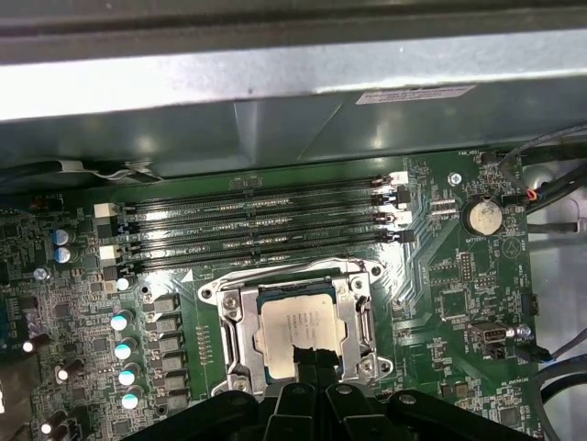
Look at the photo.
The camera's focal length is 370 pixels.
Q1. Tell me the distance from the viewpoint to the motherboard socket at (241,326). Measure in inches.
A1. It's 7.6 in away.

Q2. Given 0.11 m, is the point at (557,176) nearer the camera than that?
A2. No

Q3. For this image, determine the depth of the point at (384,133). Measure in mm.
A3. Approximately 145 mm.

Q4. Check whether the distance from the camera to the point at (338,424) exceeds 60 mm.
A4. Yes

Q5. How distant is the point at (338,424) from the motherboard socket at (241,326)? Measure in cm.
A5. Approximately 10.6 cm.

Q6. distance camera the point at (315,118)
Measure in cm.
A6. 11.2 cm, roughly.

